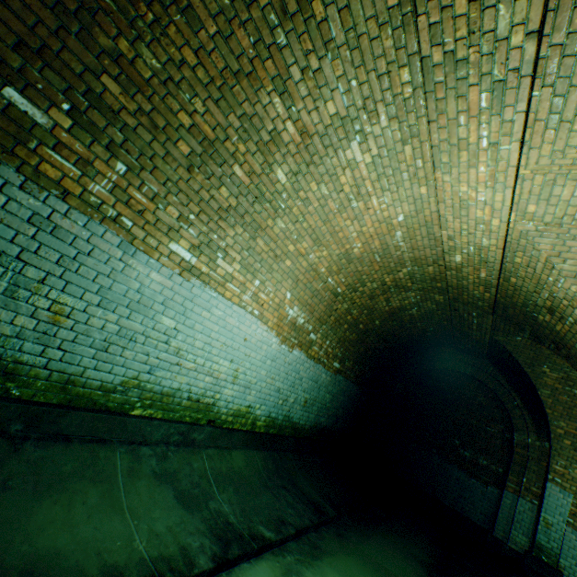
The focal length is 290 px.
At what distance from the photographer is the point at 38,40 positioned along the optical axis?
2.01 meters

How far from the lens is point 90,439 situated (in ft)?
9.39

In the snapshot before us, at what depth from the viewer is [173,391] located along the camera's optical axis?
143 inches

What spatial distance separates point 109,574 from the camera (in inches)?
80.3

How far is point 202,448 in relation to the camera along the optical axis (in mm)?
3971

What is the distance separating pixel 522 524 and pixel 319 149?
9.62 meters

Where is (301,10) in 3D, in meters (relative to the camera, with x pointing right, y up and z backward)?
(0.11, 2.31, -2.45)

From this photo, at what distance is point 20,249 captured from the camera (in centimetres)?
225

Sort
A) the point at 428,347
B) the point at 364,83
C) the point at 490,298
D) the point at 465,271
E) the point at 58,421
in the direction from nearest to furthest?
the point at 58,421
the point at 364,83
the point at 465,271
the point at 490,298
the point at 428,347

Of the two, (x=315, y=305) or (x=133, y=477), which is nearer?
(x=133, y=477)

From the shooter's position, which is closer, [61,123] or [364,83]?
[61,123]

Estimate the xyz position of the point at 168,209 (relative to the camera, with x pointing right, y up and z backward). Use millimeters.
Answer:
(-1218, 806, -3019)

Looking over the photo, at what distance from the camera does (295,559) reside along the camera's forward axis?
11.4ft

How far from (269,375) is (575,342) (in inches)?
193

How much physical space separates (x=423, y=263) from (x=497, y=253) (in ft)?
4.35

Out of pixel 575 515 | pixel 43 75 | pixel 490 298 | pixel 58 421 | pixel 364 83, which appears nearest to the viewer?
pixel 43 75

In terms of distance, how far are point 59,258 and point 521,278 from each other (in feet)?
19.7

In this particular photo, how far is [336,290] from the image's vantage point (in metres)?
5.70

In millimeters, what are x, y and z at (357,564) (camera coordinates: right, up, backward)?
(953, -3796, -4031)

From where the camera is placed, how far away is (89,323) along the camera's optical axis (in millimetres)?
2741

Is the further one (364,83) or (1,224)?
(364,83)

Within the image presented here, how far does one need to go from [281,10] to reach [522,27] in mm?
1815

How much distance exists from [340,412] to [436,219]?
19.0 ft
